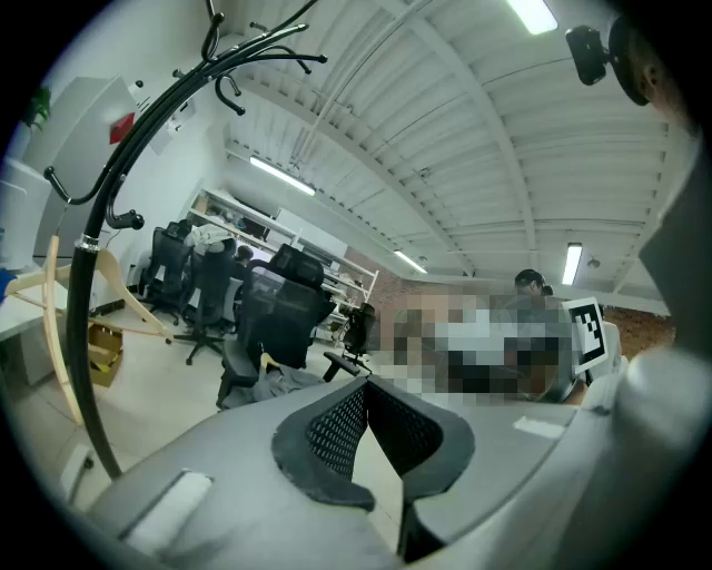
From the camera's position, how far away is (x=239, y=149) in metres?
2.08

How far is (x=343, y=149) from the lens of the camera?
5.447ft

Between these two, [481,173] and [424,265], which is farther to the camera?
[424,265]

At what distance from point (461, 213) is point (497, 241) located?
2.866 ft

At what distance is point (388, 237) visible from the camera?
12.693ft

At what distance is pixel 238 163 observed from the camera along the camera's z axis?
7.964 ft

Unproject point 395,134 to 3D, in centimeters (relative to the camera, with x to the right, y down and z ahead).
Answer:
(38.8, -163.3, 139.7)

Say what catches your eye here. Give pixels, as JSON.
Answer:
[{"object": "rack", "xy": [98, 239]}, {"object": "garment", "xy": [270, 386]}]

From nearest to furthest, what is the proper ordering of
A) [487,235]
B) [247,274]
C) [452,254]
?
[247,274]
[487,235]
[452,254]

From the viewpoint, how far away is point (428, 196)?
6.975ft

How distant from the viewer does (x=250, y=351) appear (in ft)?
2.28

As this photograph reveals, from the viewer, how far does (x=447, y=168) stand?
61.37 inches

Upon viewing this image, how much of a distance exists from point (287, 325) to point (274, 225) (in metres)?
2.41

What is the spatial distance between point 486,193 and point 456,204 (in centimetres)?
46.8

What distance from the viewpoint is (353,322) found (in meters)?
2.51

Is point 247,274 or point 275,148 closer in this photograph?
point 247,274

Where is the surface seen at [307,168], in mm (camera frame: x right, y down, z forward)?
(-862, -1991, 2403)

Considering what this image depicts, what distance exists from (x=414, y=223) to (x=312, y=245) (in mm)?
1957
